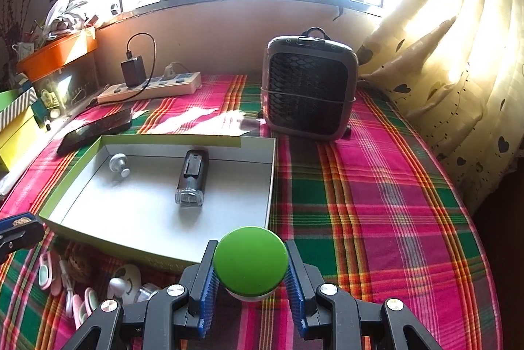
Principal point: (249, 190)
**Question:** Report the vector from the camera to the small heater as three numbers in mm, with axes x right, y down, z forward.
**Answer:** (70, -119, 240)

